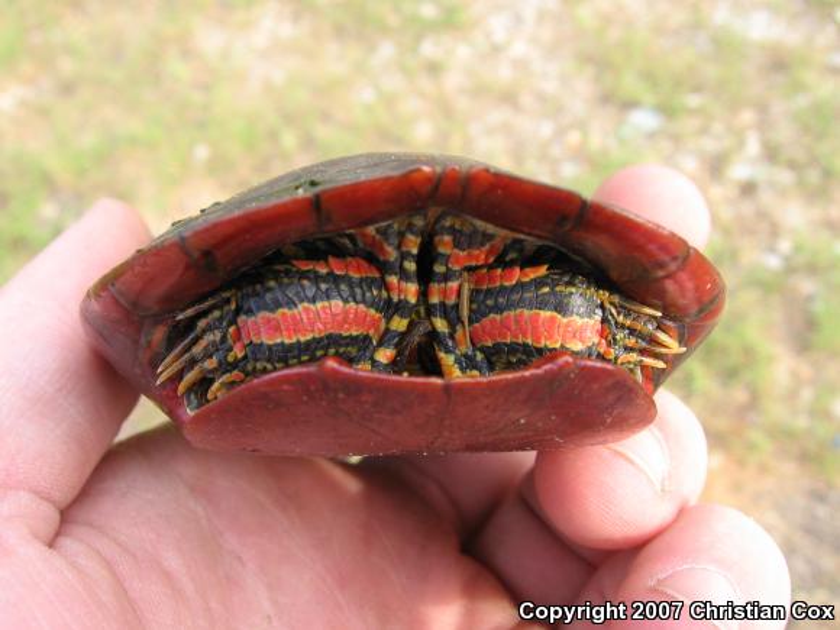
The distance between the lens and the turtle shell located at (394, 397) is 17 cm.
